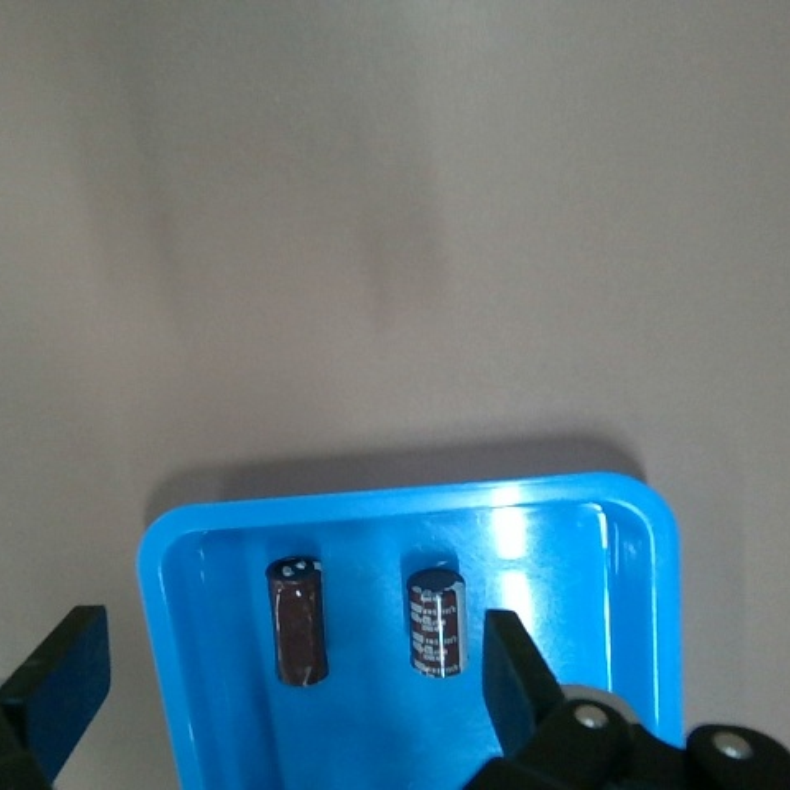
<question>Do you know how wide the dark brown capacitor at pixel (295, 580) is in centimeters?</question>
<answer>2.6</answer>
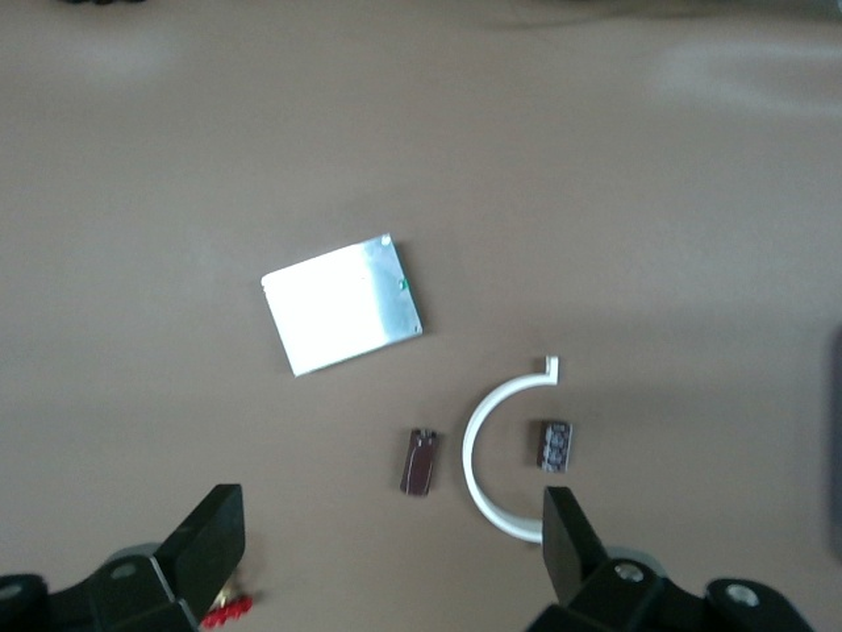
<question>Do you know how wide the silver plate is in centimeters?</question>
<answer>13.2</answer>
